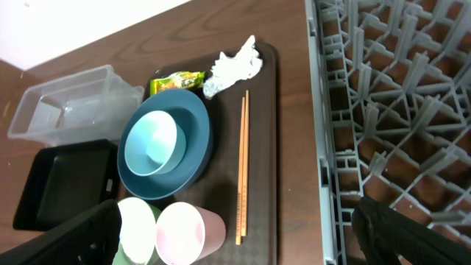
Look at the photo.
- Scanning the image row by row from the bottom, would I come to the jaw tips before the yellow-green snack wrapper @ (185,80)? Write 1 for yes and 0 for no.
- 1.
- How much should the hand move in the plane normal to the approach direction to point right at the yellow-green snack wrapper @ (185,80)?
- Left by 0.101 m, down by 0.038 m.
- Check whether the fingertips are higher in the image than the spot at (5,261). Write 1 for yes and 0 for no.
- 1.
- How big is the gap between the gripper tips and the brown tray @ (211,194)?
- 0.309 m.
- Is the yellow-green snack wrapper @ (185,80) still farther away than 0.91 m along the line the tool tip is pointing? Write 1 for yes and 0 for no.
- 0
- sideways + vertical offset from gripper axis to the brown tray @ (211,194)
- Left by 0.037 m, down by 0.187 m.
